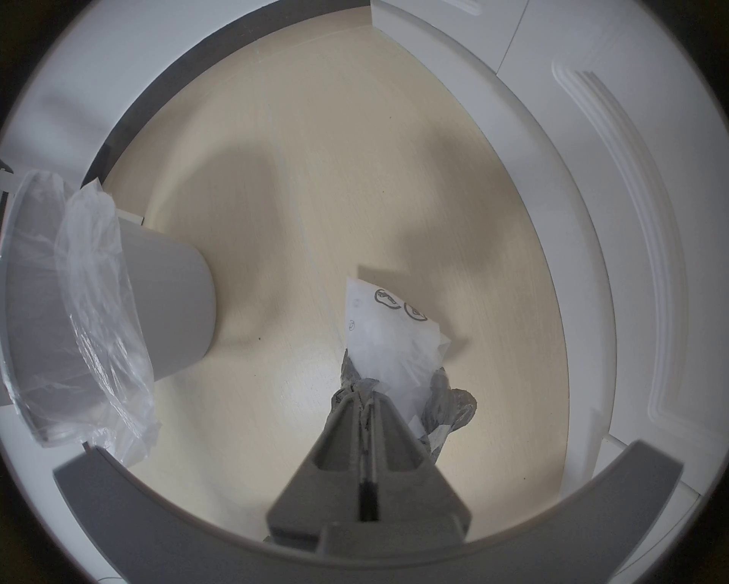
Find the depth of the surface at (x=380, y=267).
A: 12.2 centimeters
B: 7.4 centimeters
C: 4.5 centimeters
D: 20.1 centimeters
D: 20.1 centimeters
dist the surface at (x=480, y=231) to the surface at (x=208, y=164)?
A: 23.8 centimeters
B: 40.1 centimeters
B: 40.1 centimeters
Order the surface at (x=208, y=164) and the surface at (x=480, y=231) by distance to the camera: which is closest?
A: the surface at (x=208, y=164)
B: the surface at (x=480, y=231)
B: the surface at (x=480, y=231)
The surface at (x=368, y=226) to the surface at (x=299, y=278), how far?
A: 3.0 centimeters
B: 9.2 centimeters
C: 4.4 centimeters
D: 6.3 centimeters
B: 9.2 centimeters
